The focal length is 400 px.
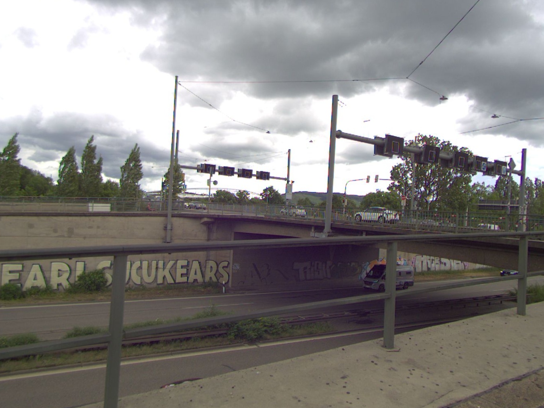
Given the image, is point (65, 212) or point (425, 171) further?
point (425, 171)

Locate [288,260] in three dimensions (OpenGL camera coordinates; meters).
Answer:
(1.65, -5.74, -42.45)

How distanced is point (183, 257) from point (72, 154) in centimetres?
1664

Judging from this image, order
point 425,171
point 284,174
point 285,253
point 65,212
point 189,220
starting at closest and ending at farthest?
point 65,212
point 189,220
point 285,253
point 284,174
point 425,171

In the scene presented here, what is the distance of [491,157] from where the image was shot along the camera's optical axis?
1442 inches

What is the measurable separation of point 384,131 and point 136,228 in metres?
21.1

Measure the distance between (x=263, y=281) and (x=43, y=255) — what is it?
803 inches

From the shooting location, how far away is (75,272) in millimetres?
30296

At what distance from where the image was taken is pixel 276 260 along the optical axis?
41.4m

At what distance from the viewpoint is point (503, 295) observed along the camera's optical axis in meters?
40.6

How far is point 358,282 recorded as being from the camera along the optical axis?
1778 inches

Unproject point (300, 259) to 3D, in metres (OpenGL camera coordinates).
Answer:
(3.01, -5.81, -43.50)

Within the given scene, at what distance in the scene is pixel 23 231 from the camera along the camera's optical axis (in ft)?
92.6

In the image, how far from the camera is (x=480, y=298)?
36334mm

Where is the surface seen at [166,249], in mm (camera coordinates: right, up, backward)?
(-9451, -3905, -34696)

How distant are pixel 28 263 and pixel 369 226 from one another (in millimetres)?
24556

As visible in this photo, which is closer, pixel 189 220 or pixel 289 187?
pixel 189 220

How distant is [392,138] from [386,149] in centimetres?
100

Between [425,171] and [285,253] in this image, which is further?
[425,171]

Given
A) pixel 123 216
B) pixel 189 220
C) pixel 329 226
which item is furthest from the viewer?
pixel 189 220

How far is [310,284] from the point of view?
134 ft

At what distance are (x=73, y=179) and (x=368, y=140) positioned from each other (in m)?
34.6

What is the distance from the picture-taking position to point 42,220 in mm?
28925
